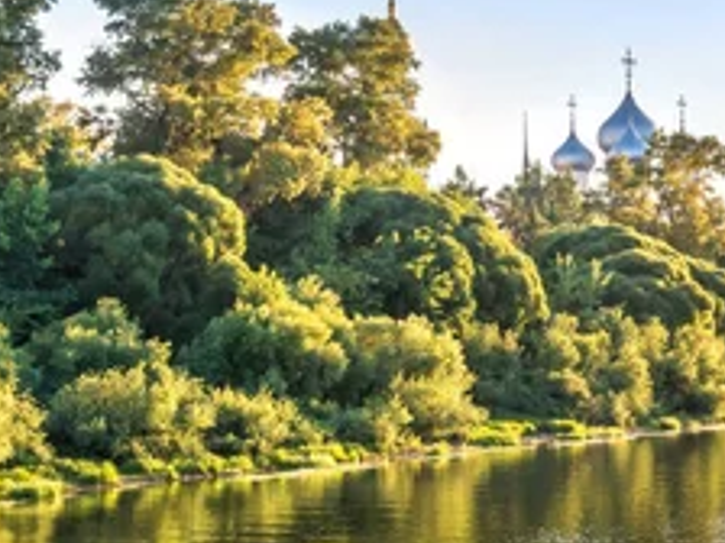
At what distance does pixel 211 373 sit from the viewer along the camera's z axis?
218 ft

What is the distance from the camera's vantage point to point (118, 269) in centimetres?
6982

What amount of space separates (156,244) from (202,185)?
4.71 meters

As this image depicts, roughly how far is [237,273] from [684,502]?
28893 mm

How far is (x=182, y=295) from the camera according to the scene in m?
71.2

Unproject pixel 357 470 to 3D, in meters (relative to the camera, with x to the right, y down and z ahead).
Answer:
(-0.13, 7.59, 61.16)

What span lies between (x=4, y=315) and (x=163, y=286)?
8.24 m

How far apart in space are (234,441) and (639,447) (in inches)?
753

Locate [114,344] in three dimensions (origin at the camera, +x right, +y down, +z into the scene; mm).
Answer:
(-9302, 2775, 62532)

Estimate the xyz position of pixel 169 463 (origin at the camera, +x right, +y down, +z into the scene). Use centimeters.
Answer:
(-674, 686, 5815)

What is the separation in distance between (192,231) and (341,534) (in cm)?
3000

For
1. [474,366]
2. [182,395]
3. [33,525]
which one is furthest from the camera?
[474,366]

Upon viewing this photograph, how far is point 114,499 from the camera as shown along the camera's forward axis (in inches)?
2062

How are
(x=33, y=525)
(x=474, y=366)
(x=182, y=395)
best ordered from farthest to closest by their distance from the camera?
(x=474, y=366)
(x=182, y=395)
(x=33, y=525)

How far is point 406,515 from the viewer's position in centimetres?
4675

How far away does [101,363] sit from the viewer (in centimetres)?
6171

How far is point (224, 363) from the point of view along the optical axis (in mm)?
66948

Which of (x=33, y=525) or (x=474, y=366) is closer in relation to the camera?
(x=33, y=525)

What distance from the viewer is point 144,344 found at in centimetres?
6379

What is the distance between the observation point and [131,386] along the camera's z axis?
58809mm

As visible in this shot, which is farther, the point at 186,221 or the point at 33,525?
the point at 186,221

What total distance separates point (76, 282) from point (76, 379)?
1090 cm

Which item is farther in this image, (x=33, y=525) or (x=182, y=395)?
(x=182, y=395)
